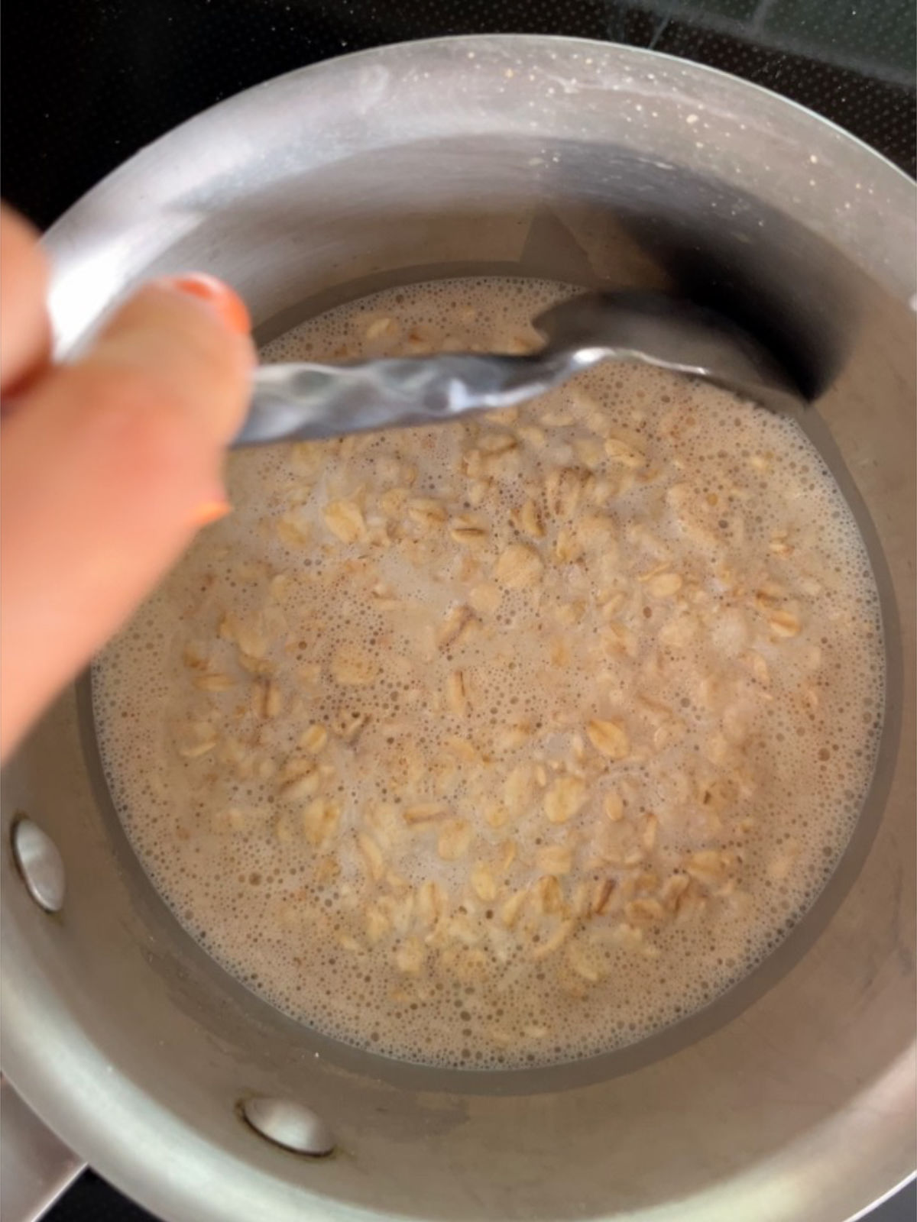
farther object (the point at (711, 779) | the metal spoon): point at (711, 779)
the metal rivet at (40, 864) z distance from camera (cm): 29.6
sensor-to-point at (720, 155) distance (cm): 27.0
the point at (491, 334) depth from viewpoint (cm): 32.9
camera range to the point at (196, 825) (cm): 32.4
